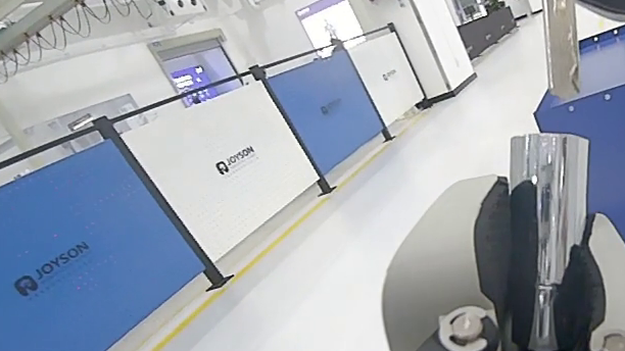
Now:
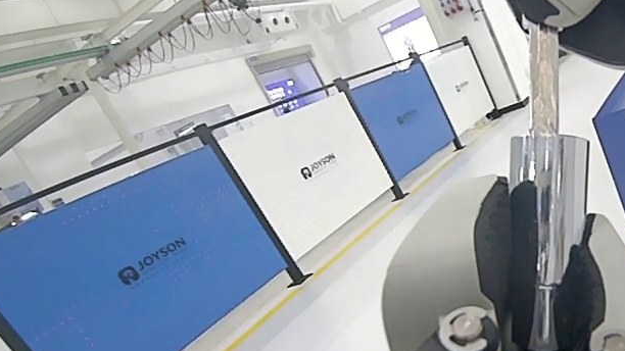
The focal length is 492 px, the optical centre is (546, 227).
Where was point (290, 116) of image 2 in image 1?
[201, 107]
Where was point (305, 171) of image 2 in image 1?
[221, 166]
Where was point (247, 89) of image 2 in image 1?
[151, 77]
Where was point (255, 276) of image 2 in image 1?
[170, 280]
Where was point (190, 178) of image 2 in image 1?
[91, 176]
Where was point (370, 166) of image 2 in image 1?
[292, 160]
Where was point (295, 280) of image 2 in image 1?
[214, 283]
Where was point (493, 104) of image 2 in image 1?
[423, 93]
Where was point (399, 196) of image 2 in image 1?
[326, 190]
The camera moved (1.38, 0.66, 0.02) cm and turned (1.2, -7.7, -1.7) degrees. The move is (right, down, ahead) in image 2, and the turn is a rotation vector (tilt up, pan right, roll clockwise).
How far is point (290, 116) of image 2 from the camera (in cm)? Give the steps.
In image 1: (201, 107)
Lens distortion: too large to triangulate
Estimated depth ~ 364.7 cm
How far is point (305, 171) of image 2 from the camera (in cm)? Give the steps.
In image 1: (221, 166)
Lens distortion: too large to triangulate
Estimated depth ~ 369.2 cm
